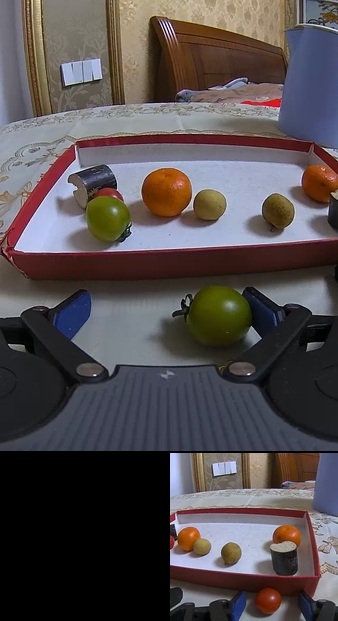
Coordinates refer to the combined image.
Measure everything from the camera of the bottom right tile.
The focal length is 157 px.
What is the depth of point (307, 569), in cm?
20.4
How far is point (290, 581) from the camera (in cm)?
15.3
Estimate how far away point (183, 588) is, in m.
0.175
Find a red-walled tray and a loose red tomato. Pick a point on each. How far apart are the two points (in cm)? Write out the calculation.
Red-walled tray: at (226, 582), depth ≈ 16.7 cm
Loose red tomato: at (268, 600), depth ≈ 13.7 cm
Difference in the image plane ≈ 4.8 cm
Depth difference = 16.7 − 13.7 = 3.0 cm
Distance = √(difference in the image plane² + depth difference²) = √(4.8² + 3.0²) = 5.7 cm
